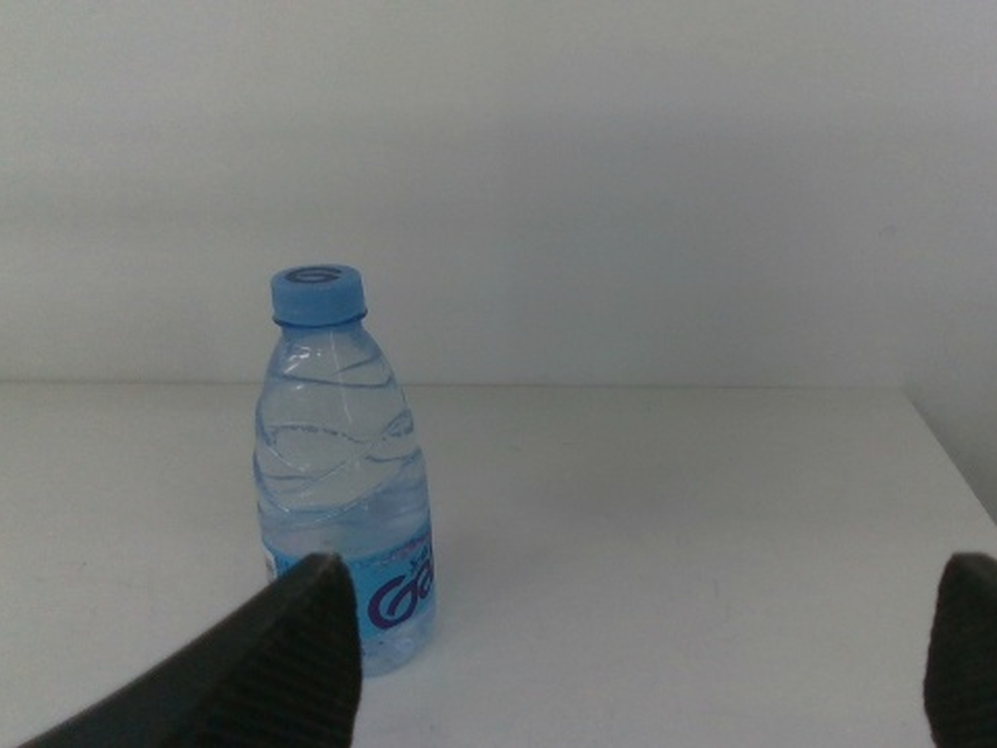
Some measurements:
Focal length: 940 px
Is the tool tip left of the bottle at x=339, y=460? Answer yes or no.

No

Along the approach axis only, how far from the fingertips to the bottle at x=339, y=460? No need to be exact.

Approx. 8 inches

